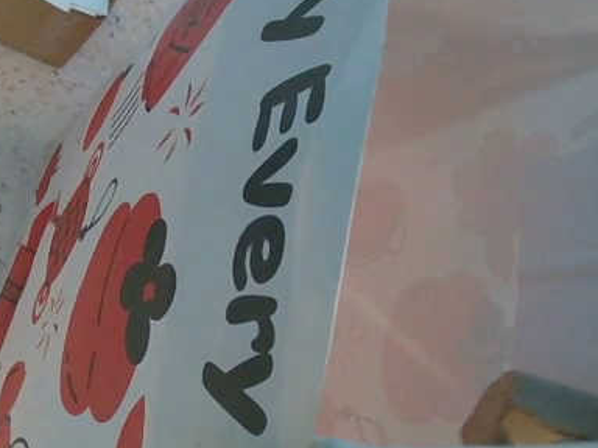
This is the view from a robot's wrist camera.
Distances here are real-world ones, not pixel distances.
the spot at pixel [212, 422] to the spot at pixel [298, 206] straight line:
4 centimeters
the spot at pixel [276, 157] camera range:
11 centimeters
depth reading for the spot at pixel [330, 252]:
9 centimeters
the spot at pixel [235, 419] compared to the spot at pixel [144, 35], nearer:
the spot at pixel [235, 419]
the spot at pixel [212, 422] camera depth:
9 centimeters
